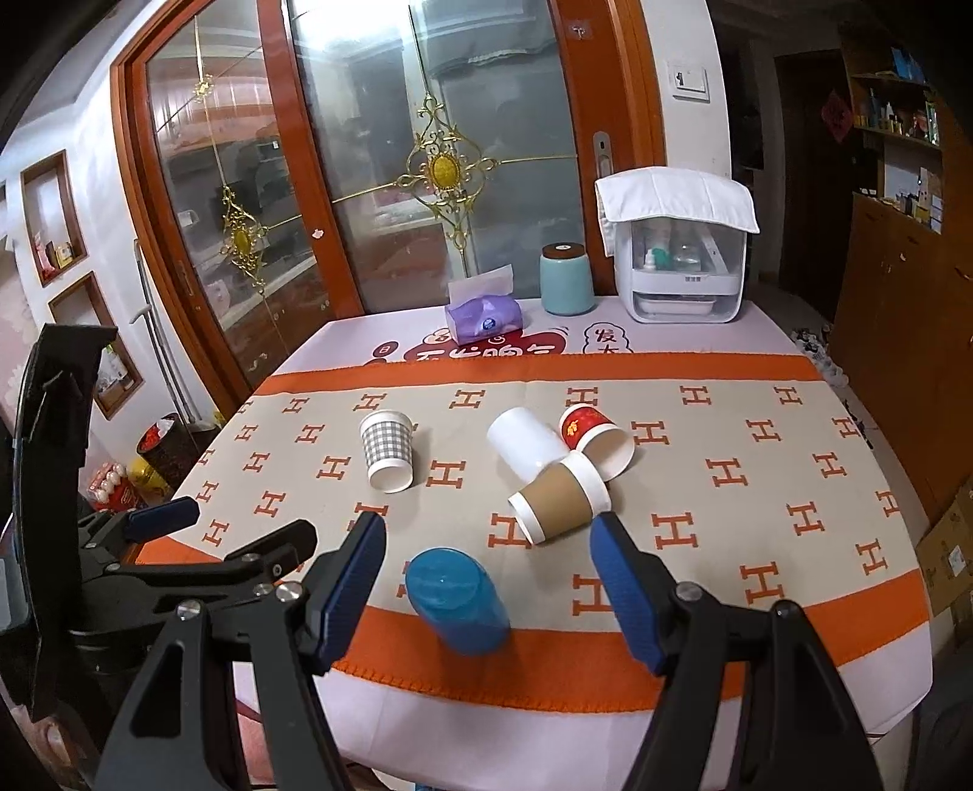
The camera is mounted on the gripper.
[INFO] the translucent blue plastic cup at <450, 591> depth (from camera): 235 mm
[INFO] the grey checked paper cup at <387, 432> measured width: 58 mm
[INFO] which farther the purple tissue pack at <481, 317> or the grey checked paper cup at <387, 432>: The purple tissue pack
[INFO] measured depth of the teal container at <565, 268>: 667 mm
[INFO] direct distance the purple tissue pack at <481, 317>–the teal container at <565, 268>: 192 mm
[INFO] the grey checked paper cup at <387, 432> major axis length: 103 mm
